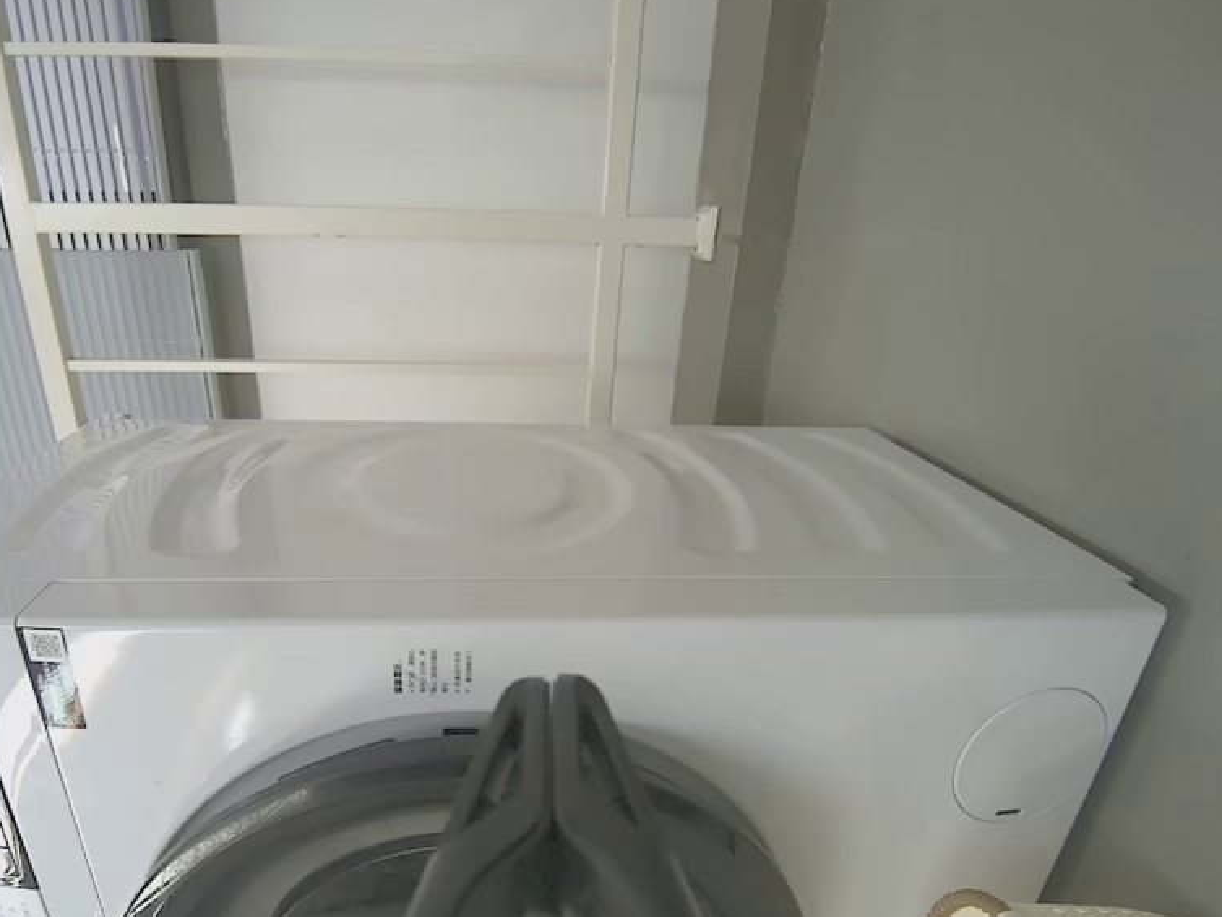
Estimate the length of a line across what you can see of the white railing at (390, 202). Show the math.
True size ≈ 74.0 cm
Edges: (4, 212), (627, 197)
Apparent size = √((627 − 4)² + (212 − 197)²) = 623 px
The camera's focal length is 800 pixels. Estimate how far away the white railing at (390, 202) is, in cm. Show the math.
Distance = focal length × true size / apparent size = 800 × 74.0 / 623 = 95.0 cm
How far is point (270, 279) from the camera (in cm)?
105.3
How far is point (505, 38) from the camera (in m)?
0.98
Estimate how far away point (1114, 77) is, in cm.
52.1
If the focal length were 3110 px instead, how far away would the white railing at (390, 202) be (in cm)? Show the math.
Distance = focal length × true size / apparent size = 3110 × 74.0 / 623 = 369.4 cm
